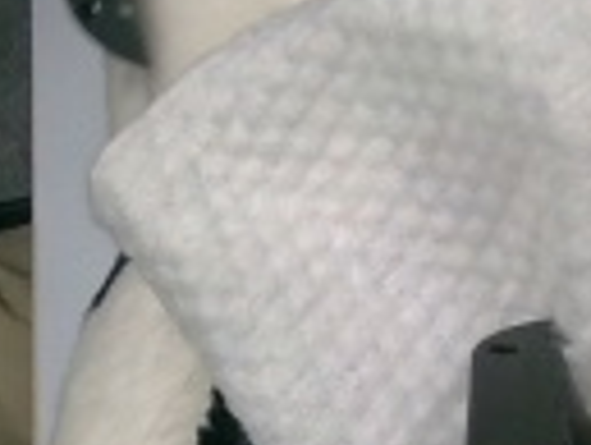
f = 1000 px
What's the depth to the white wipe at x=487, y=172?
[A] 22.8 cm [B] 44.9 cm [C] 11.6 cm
C

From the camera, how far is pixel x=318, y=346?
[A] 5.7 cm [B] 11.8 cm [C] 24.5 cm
B

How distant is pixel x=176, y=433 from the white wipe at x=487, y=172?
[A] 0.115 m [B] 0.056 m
B

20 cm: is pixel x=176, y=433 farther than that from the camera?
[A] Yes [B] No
B

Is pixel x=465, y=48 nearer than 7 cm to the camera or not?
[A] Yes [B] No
B

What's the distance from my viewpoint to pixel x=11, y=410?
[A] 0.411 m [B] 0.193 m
A

